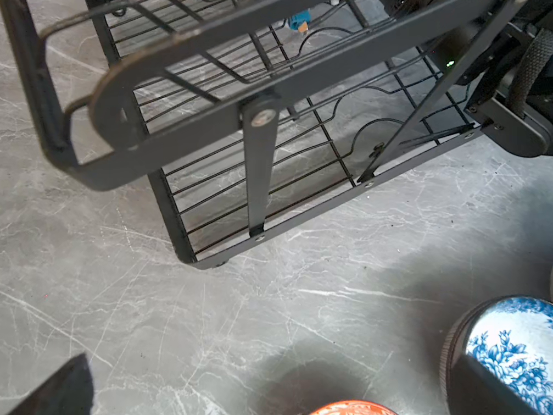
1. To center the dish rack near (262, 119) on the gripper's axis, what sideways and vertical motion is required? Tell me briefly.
Shift 0.002 m to the left and 0.046 m up.
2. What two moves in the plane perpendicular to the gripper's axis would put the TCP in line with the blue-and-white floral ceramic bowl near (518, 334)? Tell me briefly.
You'd move 0.191 m to the right and 0.147 m down.
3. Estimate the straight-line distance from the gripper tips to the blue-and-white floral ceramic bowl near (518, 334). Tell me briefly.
0.277 m away.
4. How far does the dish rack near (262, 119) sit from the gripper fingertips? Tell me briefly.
About 0.071 m.
